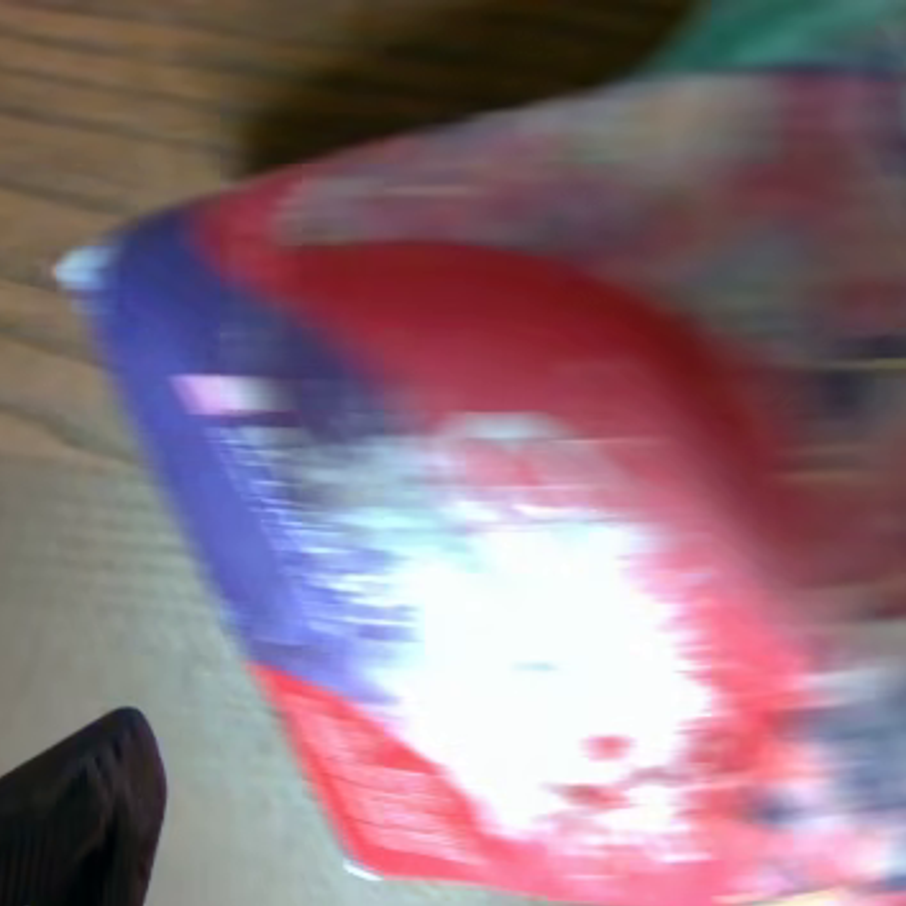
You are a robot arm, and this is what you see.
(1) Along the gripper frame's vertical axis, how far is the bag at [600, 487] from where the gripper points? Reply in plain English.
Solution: Go 1.0 inches up.
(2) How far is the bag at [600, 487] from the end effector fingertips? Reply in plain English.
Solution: Approximately 1.3 inches.
